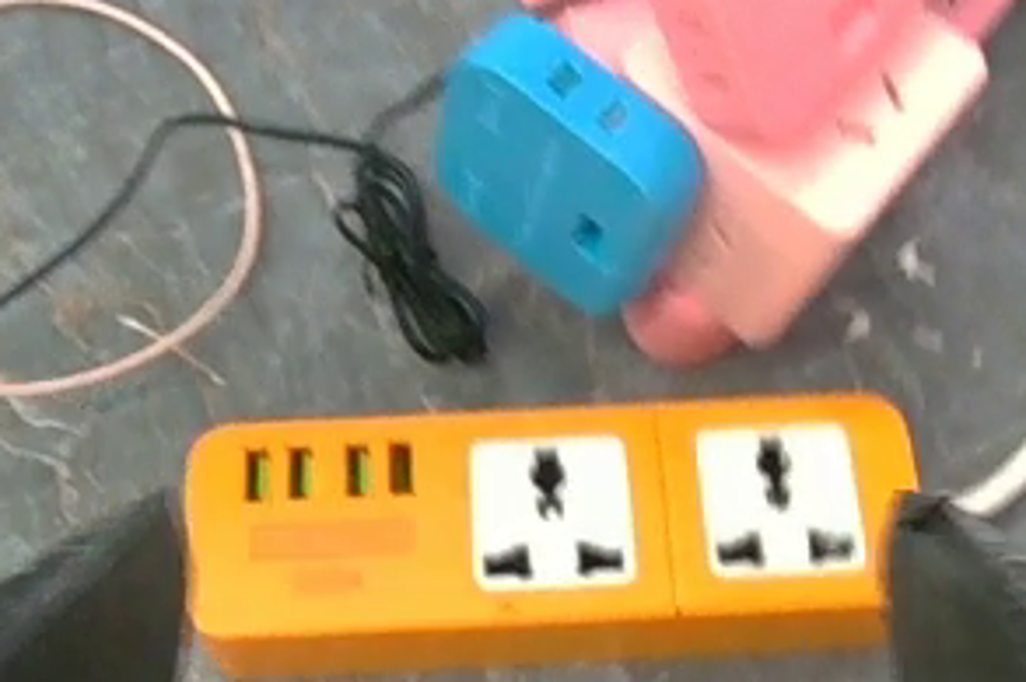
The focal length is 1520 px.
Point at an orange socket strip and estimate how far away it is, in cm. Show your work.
Position in the image: (418, 543)
Endpoints: (546, 411), (557, 659)
Apparent size = √((557 - 546)² + (659 - 411)²) = 248 px
Physical size ≈ 5.4 cm
Depth = focal length · physical size / apparent size = 1520 · 5.4 / 248 = 33.1 cm
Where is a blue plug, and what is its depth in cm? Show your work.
Position in the image: (562, 159)
Endpoints: (450, 82), (672, 246)
Apparent size = √((672 - 450)² + (246 - 82)²) = 276 px
Physical size ≈ 5.7 cm
Depth = focal length · physical size / apparent size = 1520 · 5.7 / 276 = 31.4 cm
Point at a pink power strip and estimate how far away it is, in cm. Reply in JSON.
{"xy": [800, 194], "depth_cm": 29.7}
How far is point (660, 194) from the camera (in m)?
0.299
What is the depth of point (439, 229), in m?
0.397
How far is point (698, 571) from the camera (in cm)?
32.0
